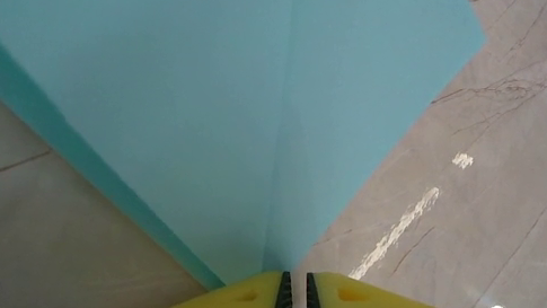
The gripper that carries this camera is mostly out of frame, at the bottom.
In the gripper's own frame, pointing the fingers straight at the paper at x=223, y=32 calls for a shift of 1.3 cm left and 5.3 cm up.
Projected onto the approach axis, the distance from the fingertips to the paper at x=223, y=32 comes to 1.0 cm.
